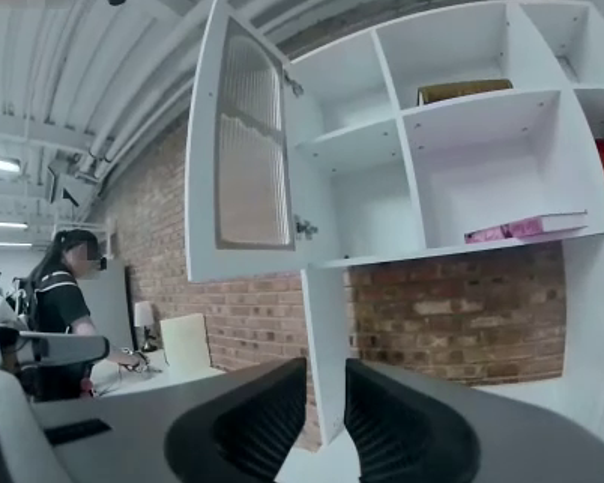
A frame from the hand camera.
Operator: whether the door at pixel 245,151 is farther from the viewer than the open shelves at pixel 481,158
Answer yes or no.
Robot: no
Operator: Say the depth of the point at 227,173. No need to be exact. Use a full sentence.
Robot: From the lens, the point at 227,173 is about 0.39 m away.
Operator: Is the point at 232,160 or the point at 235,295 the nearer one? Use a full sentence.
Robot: For the point at 232,160 versus the point at 235,295, closer to the camera is the point at 232,160.
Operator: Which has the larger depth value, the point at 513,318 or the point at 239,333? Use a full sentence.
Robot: Comparing the point at 239,333 and the point at 513,318, the more distant object is the point at 239,333.
